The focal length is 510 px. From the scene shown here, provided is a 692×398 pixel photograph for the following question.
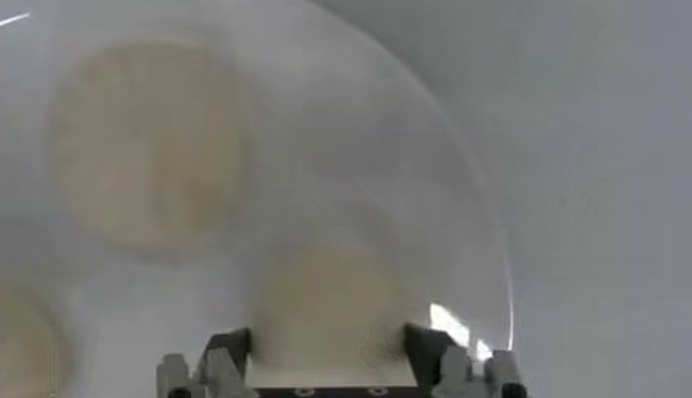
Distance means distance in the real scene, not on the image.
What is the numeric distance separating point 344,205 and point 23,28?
14.8cm

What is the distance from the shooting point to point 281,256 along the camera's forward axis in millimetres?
232

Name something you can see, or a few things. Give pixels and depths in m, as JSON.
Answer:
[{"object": "plate", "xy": [409, 131], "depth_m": 0.231}]

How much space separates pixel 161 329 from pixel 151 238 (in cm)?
4.1

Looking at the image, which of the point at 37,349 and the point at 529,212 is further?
the point at 529,212

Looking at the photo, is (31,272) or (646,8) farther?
(646,8)

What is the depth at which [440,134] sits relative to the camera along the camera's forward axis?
23.1 cm

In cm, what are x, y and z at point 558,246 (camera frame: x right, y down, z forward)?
(11.3, 2.5, 27.9)

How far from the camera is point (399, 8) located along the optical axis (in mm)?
253

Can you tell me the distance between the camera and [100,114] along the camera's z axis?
0.204 m

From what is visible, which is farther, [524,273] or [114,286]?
[524,273]

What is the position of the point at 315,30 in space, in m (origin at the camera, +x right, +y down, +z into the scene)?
(-0.013, -0.071, 0.217)

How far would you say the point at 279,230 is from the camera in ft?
0.757

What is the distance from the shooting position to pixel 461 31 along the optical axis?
262mm

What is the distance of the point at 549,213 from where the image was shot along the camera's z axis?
0.277 metres

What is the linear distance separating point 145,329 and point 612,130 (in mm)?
262

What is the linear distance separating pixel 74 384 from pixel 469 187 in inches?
7.66

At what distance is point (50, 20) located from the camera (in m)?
0.189
